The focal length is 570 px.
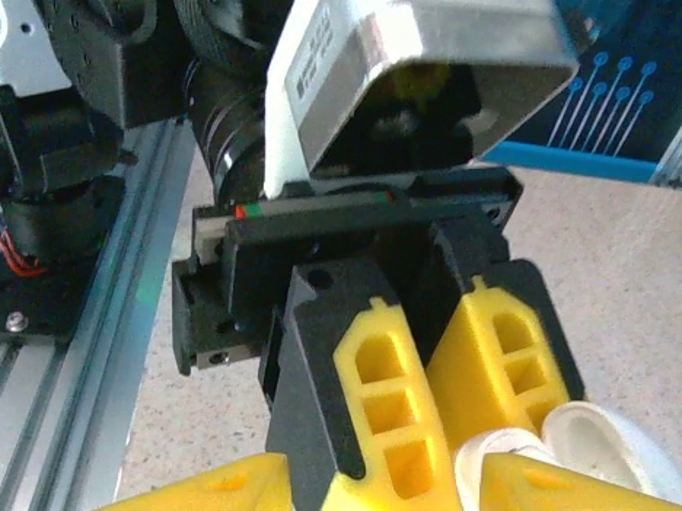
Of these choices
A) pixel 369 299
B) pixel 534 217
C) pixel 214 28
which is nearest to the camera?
pixel 369 299

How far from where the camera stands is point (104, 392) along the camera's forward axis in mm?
394

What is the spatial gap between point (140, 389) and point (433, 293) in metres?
0.306

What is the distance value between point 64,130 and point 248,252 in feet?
0.986

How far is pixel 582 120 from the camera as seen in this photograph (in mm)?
794

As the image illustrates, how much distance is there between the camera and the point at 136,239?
511 millimetres

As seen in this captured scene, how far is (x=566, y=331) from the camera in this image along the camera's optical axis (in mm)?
516

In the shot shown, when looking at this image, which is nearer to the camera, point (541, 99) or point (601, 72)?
point (541, 99)

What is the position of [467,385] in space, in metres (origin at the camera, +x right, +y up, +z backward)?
(0.031, -0.032, -0.138)

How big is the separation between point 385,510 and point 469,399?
41 mm

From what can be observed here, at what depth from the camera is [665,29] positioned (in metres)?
0.712

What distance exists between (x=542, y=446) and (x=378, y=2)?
0.091 metres

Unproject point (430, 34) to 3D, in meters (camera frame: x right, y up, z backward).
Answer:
(0.013, 0.032, -0.084)

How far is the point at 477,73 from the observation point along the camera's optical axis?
9.1cm

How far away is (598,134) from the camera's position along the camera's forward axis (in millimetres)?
810

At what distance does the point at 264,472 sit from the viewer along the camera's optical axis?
81 mm

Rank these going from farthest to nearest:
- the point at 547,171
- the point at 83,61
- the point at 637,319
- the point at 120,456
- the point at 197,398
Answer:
the point at 547,171, the point at 637,319, the point at 197,398, the point at 120,456, the point at 83,61

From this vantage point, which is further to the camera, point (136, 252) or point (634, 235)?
point (634, 235)

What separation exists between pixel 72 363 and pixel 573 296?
1.468 ft

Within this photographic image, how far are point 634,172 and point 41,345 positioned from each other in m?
0.808

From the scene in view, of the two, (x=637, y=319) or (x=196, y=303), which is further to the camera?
(x=637, y=319)

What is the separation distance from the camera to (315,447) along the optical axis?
118 millimetres

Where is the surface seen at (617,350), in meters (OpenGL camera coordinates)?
(0.255, -0.087, -0.507)
